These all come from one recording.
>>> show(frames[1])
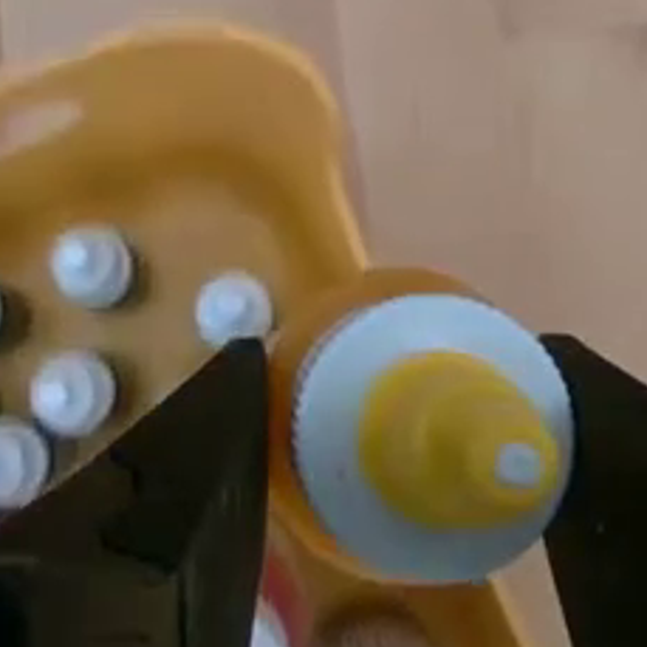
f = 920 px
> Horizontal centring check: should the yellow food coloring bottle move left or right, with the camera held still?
Left
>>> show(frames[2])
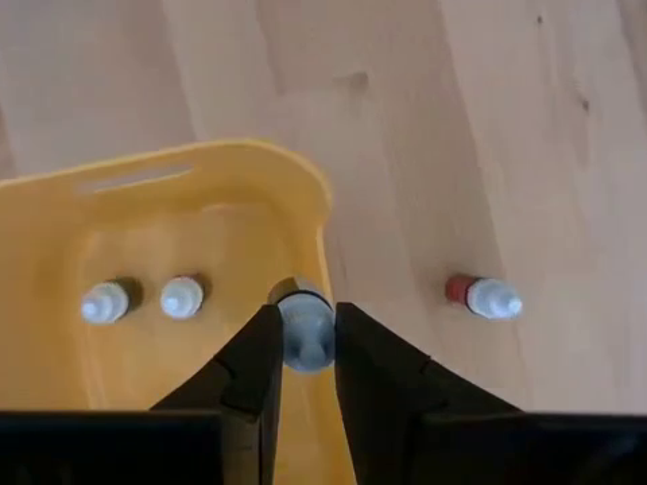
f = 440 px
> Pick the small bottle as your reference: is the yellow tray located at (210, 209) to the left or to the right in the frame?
Left
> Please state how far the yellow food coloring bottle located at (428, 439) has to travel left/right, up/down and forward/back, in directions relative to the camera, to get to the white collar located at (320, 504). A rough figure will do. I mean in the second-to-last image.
1 cm left, then 1 cm down, then 1 cm forward
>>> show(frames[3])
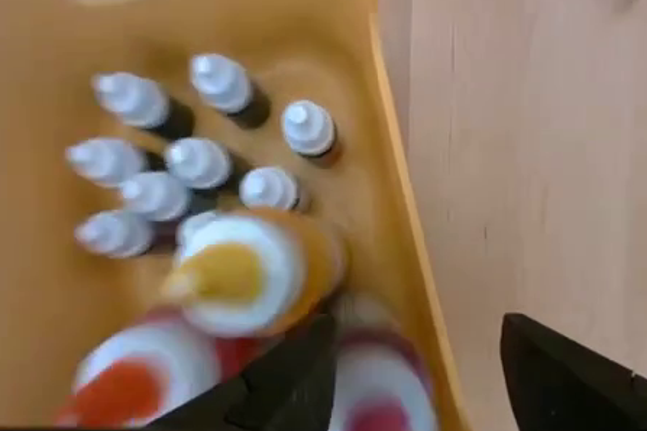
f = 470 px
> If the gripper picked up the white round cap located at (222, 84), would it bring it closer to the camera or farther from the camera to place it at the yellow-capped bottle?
Closer
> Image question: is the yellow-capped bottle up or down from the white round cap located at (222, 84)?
Down
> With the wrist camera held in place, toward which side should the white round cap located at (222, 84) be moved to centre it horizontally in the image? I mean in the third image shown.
Right
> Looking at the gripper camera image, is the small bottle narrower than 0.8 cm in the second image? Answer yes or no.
No
